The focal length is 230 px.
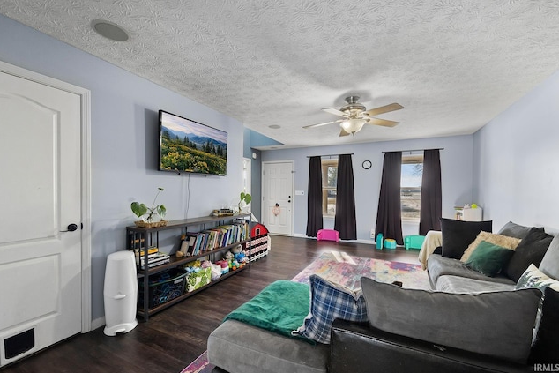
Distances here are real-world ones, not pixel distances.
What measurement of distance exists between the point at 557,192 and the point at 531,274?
3.69 feet

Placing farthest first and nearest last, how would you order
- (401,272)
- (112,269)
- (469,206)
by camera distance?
(469,206), (401,272), (112,269)

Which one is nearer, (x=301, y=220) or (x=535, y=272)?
(x=535, y=272)

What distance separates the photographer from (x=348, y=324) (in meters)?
1.02

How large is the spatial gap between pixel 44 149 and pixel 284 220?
5.23 metres

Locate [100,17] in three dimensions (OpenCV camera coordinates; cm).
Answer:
(-124, -117, 160)

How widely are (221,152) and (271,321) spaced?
2652mm

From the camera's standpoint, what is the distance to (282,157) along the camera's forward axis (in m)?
6.54

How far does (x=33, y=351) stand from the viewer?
1.75m

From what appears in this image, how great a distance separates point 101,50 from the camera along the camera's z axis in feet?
6.63

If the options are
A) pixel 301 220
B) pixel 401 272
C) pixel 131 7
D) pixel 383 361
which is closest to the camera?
pixel 383 361

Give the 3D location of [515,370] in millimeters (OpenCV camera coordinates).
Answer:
(748, 585, 735)

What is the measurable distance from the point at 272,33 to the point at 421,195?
4829 millimetres

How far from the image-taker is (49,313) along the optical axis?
6.04 feet

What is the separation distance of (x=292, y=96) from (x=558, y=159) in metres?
2.68

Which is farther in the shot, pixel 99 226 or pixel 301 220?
pixel 301 220

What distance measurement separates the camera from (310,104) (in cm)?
314

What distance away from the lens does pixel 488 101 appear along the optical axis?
2955 millimetres

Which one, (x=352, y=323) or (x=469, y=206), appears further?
(x=469, y=206)

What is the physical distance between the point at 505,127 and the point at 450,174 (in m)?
1.81

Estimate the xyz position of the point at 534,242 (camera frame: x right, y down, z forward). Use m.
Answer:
(2.21, 0.48, 2.01)

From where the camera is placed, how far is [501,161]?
3352mm

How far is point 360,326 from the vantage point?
0.99 metres
